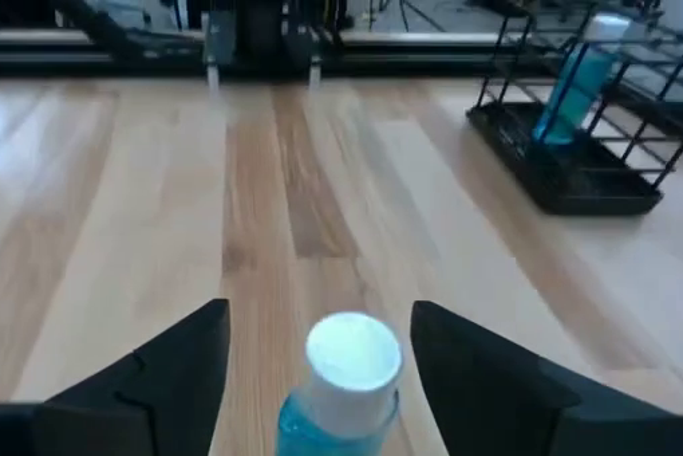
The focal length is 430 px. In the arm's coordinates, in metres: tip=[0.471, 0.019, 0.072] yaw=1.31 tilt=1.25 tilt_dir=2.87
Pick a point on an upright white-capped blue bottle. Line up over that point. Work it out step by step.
Upright white-capped blue bottle: at (340, 389)
Going straight down, the gripper lands at: (322, 315)
Offset right in the picture ≈ 0.003 m
Offset up in the picture ≈ -0.021 m
Picture right, in the arm's axes = (cos(yaw), sin(yaw)) = (cos(1.31), sin(1.31)) = (0.258, 0.966)
Picture up, in the arm's axes = (-sin(yaw), cos(yaw)) = (-0.966, 0.258)
Move = offset right · picture right + offset up · picture up = 0.003 · (0.258, 0.966) + (-0.021) · (-0.966, 0.258) = (0.021, -0.003) m
Target = tip + move = (0.471, 0.019) + (0.021, -0.003) = (0.492, 0.016) m
Length of the move = √(0.021² + (-0.003)²) = 0.021 m
Lined up before moving (within 0.02 m)? 0.021 ≥ 0.02, so no
